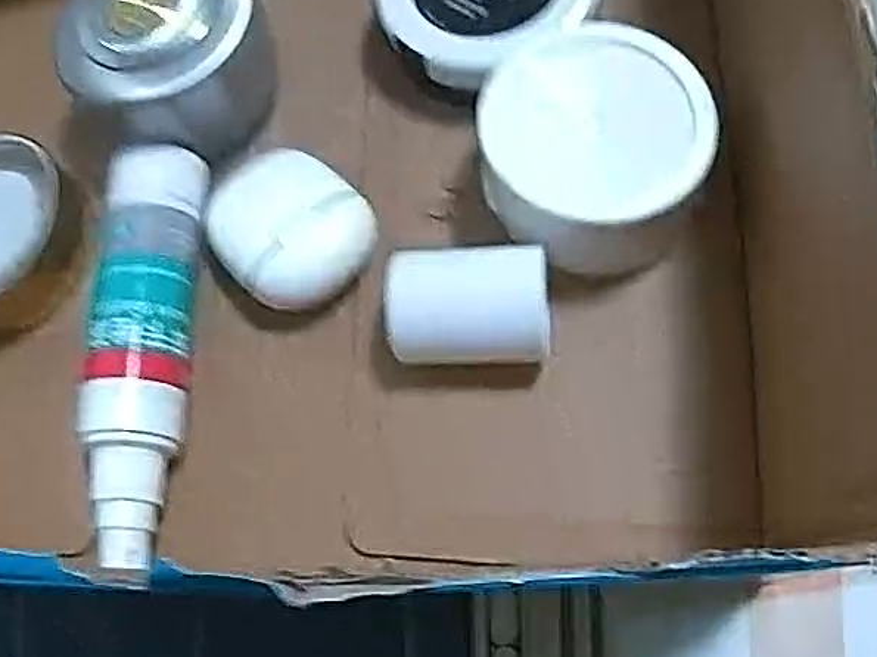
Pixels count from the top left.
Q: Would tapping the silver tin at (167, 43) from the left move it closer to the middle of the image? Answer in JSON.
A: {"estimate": "yes"}
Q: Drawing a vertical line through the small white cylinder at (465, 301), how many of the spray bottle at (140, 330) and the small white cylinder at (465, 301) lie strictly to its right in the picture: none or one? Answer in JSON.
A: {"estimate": "none"}
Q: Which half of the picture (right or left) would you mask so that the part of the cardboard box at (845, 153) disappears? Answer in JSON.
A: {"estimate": "right"}
